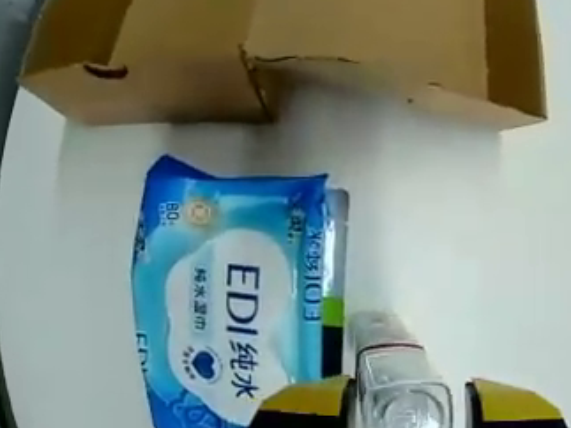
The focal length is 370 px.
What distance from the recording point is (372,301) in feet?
0.71

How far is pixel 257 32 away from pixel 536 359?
0.834ft

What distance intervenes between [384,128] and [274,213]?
0.298ft

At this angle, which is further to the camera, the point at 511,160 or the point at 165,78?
the point at 511,160

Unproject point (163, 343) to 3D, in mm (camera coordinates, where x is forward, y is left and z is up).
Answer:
(202, 75, -73)

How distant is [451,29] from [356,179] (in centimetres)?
11.2

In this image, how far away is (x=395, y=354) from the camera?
12.0 cm

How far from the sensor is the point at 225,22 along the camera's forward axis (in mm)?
245

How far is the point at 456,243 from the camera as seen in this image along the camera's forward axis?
210 millimetres

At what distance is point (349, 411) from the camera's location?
0.293 feet

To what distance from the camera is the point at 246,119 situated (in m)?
0.23

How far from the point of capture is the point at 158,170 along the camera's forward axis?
197 mm

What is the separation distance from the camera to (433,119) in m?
0.22

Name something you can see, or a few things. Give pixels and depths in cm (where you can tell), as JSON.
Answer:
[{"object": "small clear bottle", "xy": [403, 420]}, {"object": "blue soft wipes pack", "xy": [232, 308], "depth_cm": 19.2}]

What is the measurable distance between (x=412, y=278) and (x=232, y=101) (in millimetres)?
147

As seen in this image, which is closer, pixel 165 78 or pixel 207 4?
pixel 165 78

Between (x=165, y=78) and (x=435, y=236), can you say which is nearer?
(x=165, y=78)

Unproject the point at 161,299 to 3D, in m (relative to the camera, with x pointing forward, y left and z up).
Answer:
(0.202, 0.073, -0.047)
